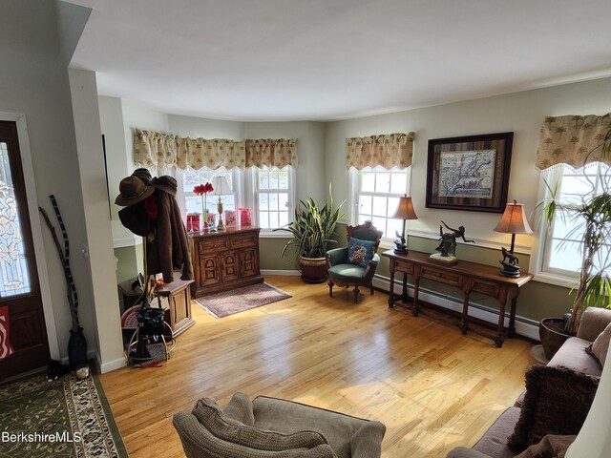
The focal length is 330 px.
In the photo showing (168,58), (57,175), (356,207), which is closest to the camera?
(168,58)

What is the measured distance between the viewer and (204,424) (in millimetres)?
1113

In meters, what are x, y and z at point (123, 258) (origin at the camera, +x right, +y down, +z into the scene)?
(-2.01, 0.32, 3.63)

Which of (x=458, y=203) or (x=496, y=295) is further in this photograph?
(x=458, y=203)

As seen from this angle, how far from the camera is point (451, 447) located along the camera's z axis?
1979 mm

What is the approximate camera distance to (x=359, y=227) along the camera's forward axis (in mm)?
4523

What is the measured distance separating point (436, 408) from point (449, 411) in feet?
0.26

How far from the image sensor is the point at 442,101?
11.9 ft

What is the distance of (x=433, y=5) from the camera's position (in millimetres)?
1556

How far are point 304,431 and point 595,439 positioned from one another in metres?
0.83

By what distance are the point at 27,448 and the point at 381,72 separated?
3484 mm

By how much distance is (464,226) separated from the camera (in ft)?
12.2

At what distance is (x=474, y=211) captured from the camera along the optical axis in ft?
11.8

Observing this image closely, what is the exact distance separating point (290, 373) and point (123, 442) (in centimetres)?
123

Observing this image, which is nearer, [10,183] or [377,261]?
[10,183]

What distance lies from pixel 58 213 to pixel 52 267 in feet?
1.51

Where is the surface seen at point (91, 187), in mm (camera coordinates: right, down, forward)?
(-1630, -316, 2502)

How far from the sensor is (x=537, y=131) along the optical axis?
308 centimetres

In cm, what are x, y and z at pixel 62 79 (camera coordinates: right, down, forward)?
(-189, -116, 255)

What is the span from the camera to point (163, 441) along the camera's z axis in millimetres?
2037

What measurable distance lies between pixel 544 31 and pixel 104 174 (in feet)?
10.0

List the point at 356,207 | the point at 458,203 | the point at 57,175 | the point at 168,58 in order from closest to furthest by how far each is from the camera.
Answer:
the point at 168,58
the point at 57,175
the point at 458,203
the point at 356,207

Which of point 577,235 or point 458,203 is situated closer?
point 577,235
